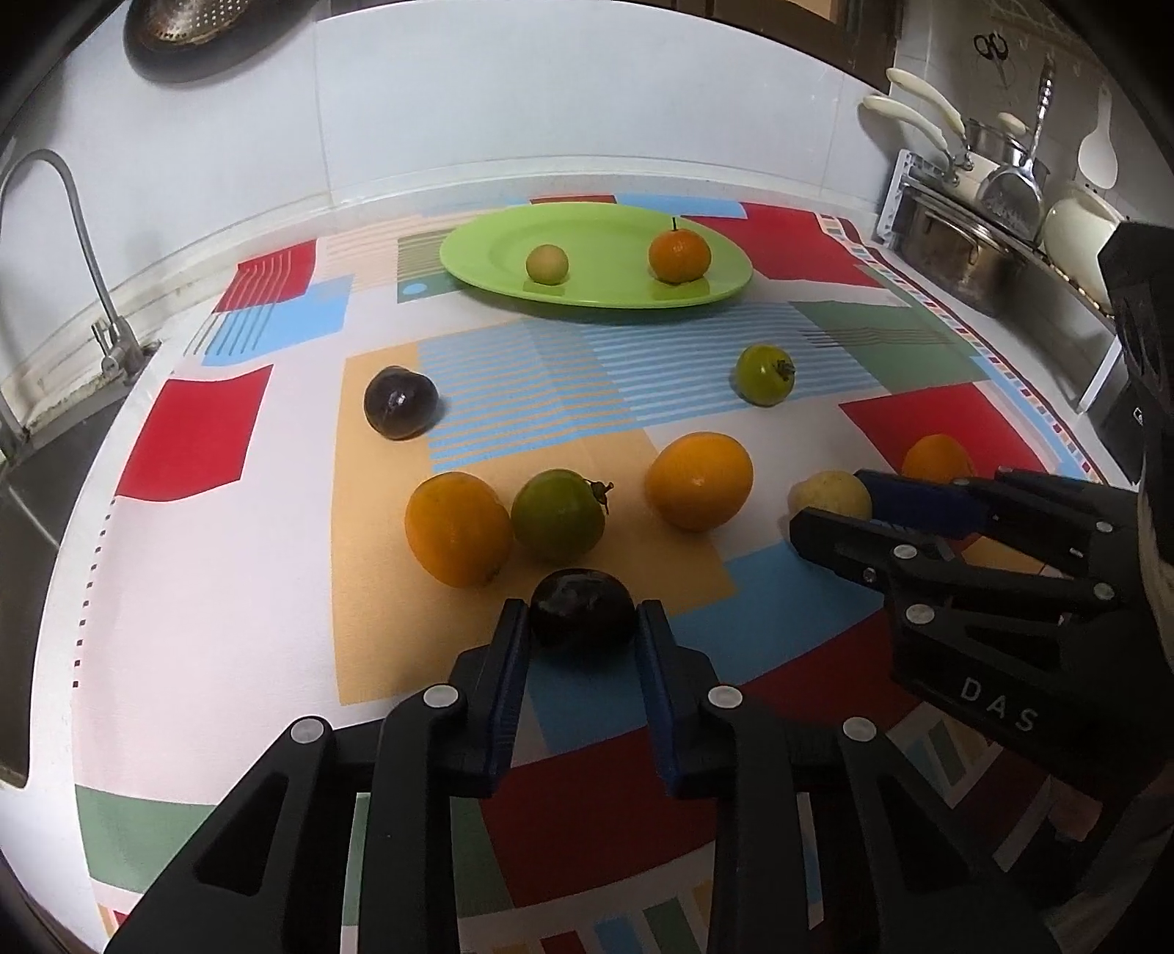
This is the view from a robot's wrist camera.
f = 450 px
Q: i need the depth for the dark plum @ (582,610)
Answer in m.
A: Approx. 0.106m
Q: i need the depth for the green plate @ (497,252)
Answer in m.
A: Approx. 0.283m
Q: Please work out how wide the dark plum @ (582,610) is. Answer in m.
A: Approx. 0.026m
